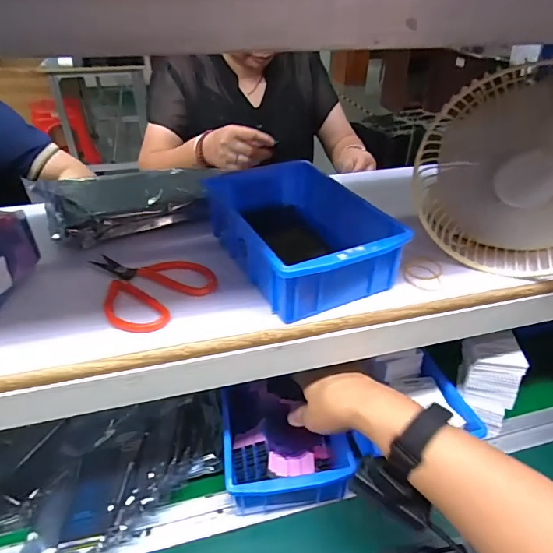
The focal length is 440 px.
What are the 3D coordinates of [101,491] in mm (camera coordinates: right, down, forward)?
(-182, 224, 463)

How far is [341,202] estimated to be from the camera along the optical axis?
1.511 feet

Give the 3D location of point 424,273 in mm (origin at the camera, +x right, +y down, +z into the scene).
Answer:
(150, -3, 439)

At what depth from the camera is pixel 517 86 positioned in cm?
38.2

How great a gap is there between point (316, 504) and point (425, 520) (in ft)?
0.442

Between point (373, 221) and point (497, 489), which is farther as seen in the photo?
point (373, 221)

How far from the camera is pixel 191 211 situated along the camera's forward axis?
19.65 inches

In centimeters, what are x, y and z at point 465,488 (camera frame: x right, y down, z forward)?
(14.4, 16.1, 33.2)

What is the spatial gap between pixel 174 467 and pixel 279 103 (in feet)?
2.591

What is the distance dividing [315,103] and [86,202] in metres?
0.688

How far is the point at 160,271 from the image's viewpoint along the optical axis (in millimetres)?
426

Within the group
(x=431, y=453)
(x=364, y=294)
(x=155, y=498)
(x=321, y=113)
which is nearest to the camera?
(x=431, y=453)

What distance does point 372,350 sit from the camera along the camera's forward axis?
1.778 ft

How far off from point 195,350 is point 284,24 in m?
0.259

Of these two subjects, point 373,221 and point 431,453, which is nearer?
point 431,453

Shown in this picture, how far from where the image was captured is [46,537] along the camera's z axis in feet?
1.441

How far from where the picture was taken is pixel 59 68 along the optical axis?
2292 millimetres

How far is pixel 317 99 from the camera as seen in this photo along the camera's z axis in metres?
1.021

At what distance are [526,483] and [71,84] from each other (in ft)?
9.015

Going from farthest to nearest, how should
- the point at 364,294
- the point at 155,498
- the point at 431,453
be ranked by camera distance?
1. the point at 155,498
2. the point at 364,294
3. the point at 431,453

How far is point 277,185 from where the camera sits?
504 millimetres

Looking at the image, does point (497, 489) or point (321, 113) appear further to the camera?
point (321, 113)

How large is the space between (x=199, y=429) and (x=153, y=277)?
0.205m
